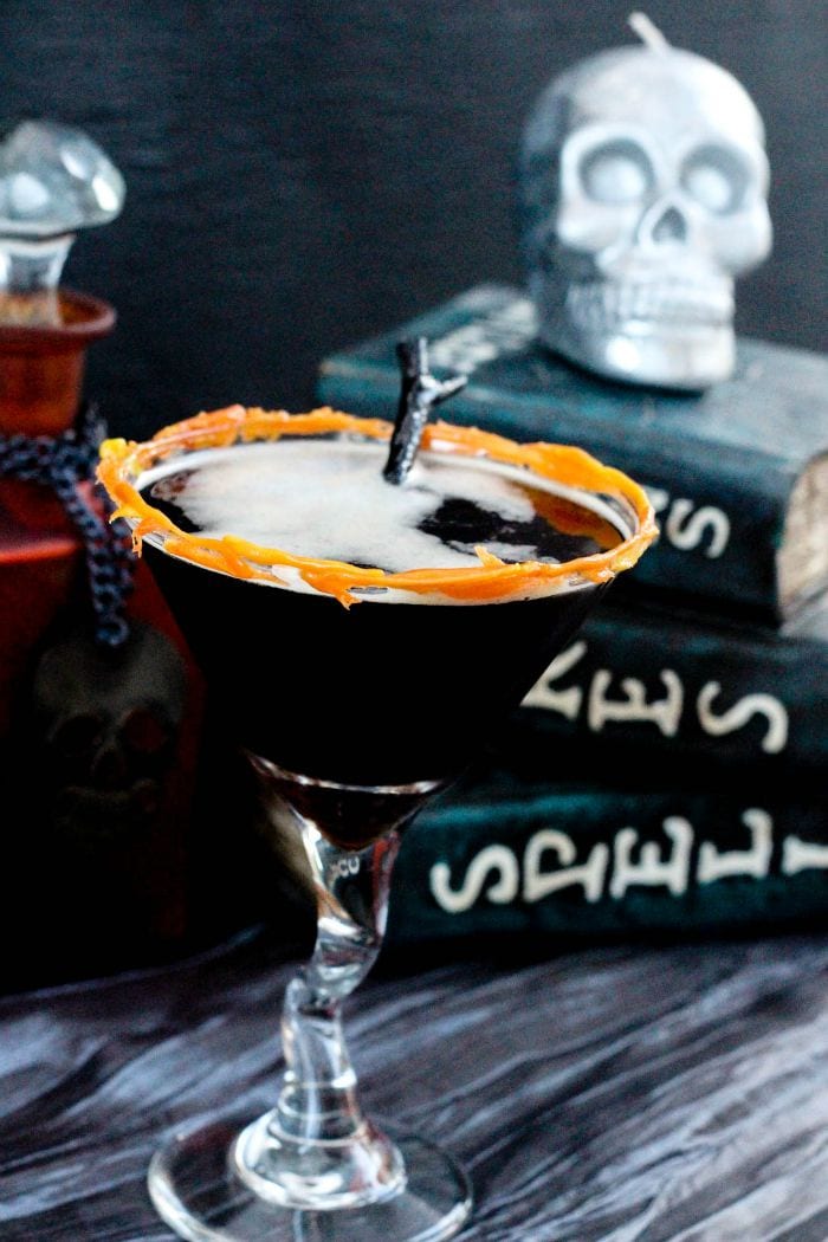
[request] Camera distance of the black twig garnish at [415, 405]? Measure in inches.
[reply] 21 inches.
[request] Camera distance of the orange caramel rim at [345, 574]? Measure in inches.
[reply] 18 inches.
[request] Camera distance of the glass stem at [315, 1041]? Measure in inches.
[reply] 21 inches.
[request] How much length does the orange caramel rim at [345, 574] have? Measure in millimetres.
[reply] Approximately 102 millimetres.
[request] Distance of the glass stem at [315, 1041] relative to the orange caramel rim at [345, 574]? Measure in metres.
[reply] Best guess: 0.13 metres.
